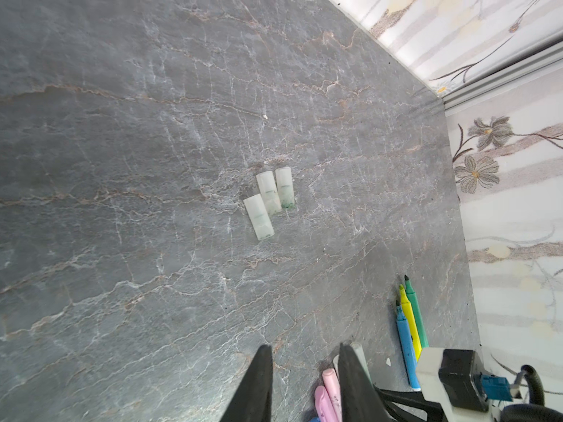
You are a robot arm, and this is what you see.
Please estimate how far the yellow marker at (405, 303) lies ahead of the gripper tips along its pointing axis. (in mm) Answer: That'd be 203 mm.
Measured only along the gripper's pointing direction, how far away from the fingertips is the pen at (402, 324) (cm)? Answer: About 18.0 cm, forward only.
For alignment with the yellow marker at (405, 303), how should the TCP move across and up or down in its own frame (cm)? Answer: It's 14.6 cm to the right and 17.9 cm down.
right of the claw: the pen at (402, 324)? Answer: Yes
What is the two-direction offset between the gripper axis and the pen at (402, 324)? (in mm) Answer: The alignment correction needed for the pen at (402, 324) in the gripper frame is 136 mm to the right and 193 mm down.
